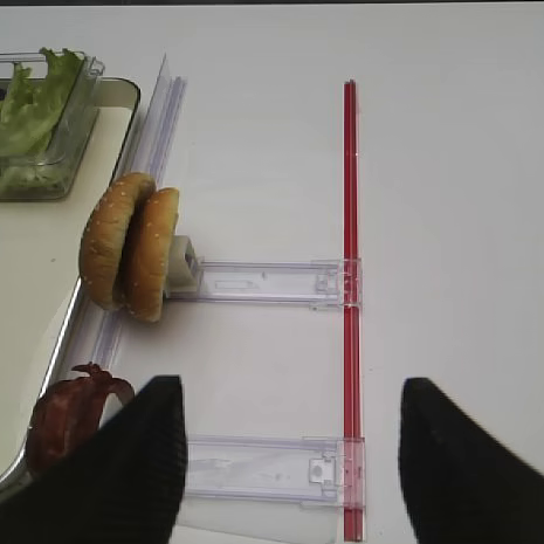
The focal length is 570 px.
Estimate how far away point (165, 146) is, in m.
0.496
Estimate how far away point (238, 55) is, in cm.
57.4
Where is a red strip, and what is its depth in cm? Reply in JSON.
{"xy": [353, 515], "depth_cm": 31.5}
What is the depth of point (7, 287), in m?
0.413
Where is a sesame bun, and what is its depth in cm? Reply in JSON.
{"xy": [104, 236], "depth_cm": 32.9}
